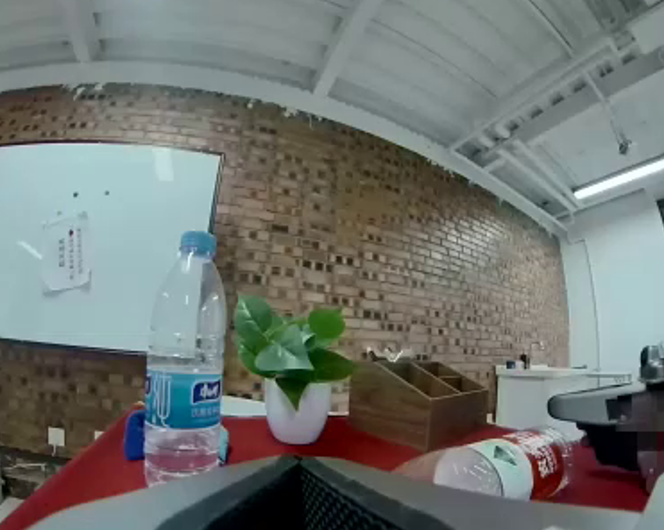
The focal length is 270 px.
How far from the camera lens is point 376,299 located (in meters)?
1.651

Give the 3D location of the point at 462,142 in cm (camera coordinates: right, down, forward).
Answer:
(110.8, -107.0, 223.6)

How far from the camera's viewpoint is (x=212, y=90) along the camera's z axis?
1.587 meters

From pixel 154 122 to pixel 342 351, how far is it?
5.682 ft

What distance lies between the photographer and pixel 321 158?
5.833 feet

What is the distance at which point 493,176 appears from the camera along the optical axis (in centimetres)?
262.6

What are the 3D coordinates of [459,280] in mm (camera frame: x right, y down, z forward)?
(985, 91, 2051)

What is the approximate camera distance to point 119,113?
1.283 m

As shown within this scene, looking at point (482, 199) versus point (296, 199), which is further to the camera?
point (482, 199)

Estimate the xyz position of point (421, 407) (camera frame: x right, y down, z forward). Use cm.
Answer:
(12.5, 18.4, 32.4)

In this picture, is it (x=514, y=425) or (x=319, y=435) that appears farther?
(x=514, y=425)

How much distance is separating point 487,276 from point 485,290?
0.459ft

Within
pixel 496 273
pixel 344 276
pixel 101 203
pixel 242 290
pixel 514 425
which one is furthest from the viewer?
pixel 496 273

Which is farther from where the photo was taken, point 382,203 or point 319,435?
point 382,203

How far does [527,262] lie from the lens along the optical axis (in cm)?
268.8

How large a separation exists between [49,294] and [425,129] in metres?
2.889

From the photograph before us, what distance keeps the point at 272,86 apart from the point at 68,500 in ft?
7.370

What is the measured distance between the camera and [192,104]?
1.502 m

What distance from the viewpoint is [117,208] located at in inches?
35.10

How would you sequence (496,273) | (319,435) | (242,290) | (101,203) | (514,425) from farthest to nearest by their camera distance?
(496,273)
(514,425)
(242,290)
(101,203)
(319,435)

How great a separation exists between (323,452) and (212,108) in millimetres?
1911

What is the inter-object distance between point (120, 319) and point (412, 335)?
160.5cm

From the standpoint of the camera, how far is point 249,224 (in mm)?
1429
